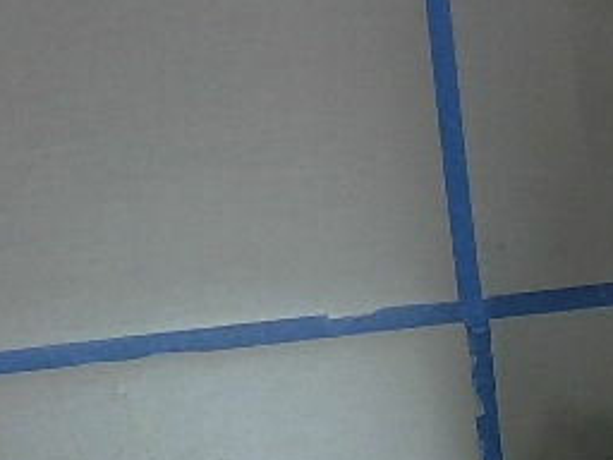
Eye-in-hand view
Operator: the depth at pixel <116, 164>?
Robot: About 484 mm
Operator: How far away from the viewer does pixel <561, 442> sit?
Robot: About 468 mm
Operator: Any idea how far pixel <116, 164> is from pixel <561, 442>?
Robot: About 224 mm
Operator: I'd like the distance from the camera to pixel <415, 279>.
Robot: About 473 mm
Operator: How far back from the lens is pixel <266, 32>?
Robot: About 478 mm
